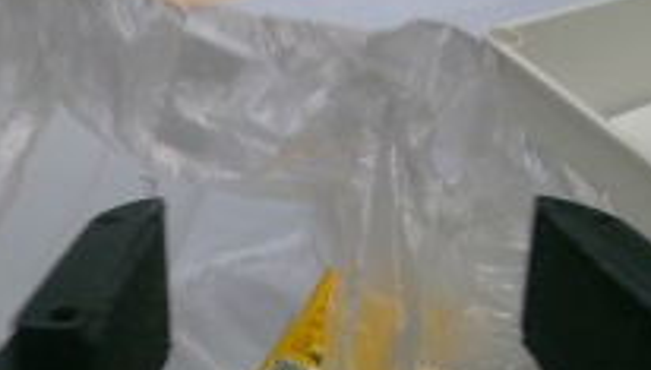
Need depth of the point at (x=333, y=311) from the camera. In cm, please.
17.4 centimeters.
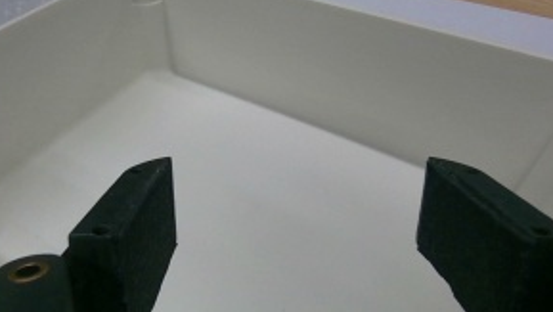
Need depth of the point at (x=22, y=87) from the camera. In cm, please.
23.4 centimeters.
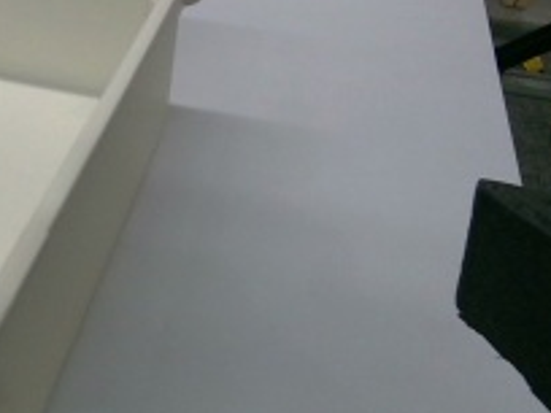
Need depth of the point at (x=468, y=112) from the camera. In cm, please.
27.8 centimeters.
